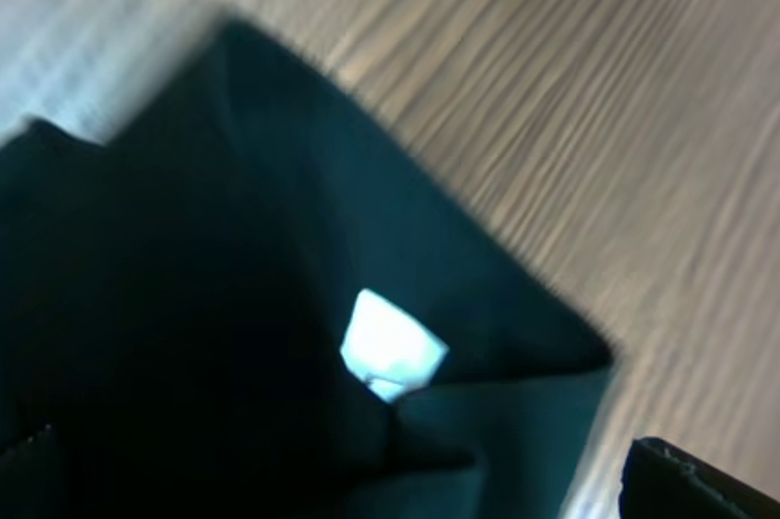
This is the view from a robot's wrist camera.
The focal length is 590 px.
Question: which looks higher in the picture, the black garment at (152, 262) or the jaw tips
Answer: the black garment at (152, 262)

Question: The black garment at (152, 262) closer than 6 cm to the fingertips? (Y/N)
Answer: N

